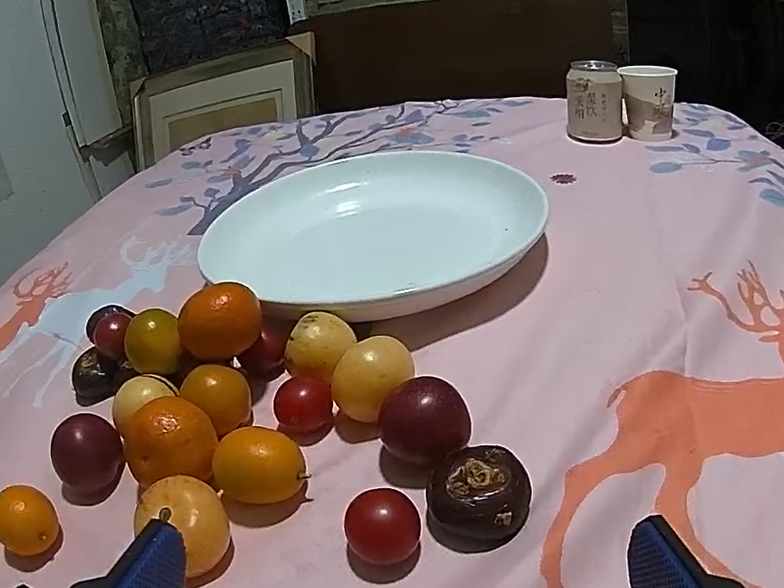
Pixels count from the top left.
If the wrist camera rolled 180 degrees about its lens axis, on which side of the red tomato seen at (383, 518) would the paper cup appear, left or right?
left
Which way should the wrist camera pan, right or left, to push the paper cup out of the image soonest?
left
Suppose a cable pulls the paper cup and the red tomato seen at (383, 518) toward the lens at the same speed. Does the paper cup arrive first?
no
A time-of-flight sensor at the camera times light round trips. Which gives the longer round trip: the red tomato seen at (383, 518) or the paper cup?
the paper cup
